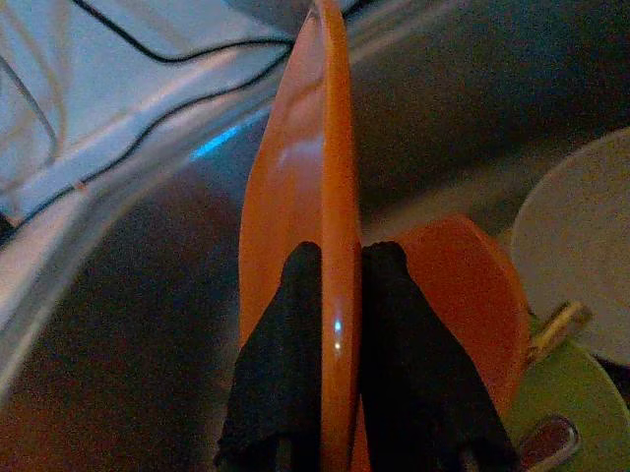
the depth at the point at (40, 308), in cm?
26.3 cm.

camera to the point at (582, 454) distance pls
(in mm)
203 mm.

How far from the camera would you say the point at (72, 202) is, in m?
0.426 m.

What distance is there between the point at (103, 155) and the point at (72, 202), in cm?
6.1 cm.

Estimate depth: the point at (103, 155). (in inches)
17.3 in.

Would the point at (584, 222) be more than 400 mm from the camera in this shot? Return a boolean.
False

